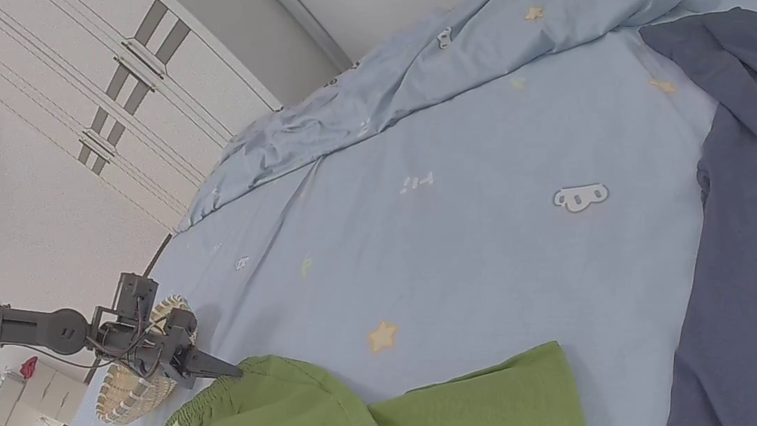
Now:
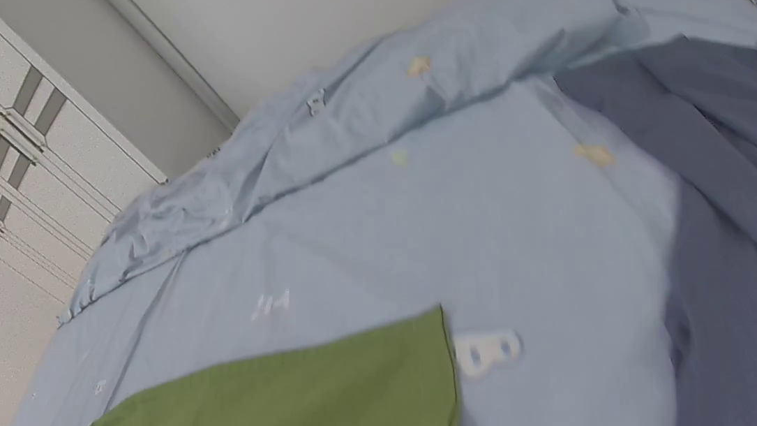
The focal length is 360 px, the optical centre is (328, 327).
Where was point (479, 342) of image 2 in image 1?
[580, 191]
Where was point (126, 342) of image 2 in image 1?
[268, 228]
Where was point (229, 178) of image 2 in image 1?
[365, 96]
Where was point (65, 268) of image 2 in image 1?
[172, 191]
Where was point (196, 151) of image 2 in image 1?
[310, 83]
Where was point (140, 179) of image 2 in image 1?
[257, 106]
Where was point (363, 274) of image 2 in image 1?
[493, 159]
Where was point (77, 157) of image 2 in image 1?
[196, 85]
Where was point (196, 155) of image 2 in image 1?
[311, 86]
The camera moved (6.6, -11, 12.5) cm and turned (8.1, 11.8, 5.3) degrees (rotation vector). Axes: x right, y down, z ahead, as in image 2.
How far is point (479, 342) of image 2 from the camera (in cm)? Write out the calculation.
Same point in image 1: (580, 191)
Lens distortion: too large to triangulate
Estimated depth ≈ 21.7 cm
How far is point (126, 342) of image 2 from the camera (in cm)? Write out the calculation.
Same point in image 1: (268, 228)
Lens distortion: too large to triangulate
Estimated depth ≈ 58.0 cm
